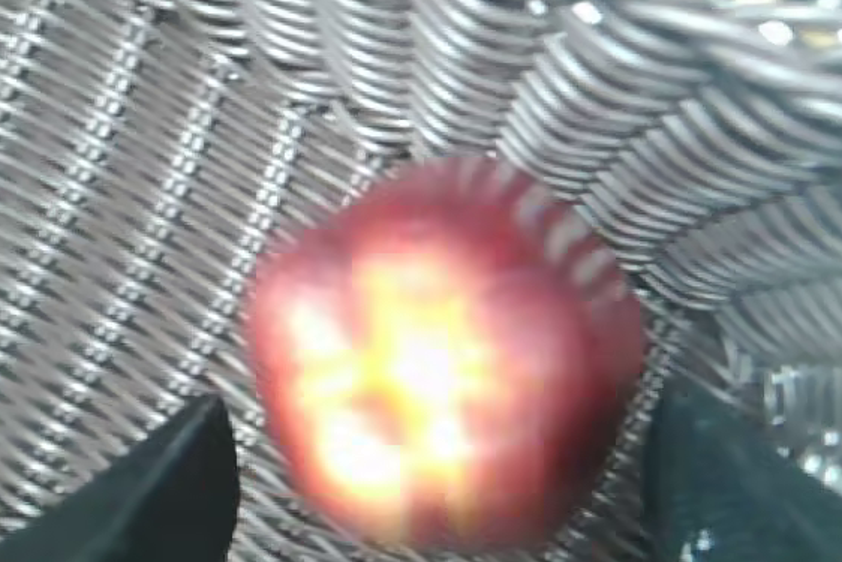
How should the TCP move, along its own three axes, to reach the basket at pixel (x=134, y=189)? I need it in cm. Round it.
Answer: 8 centimeters to the left, 2 centimeters up and 8 centimeters forward
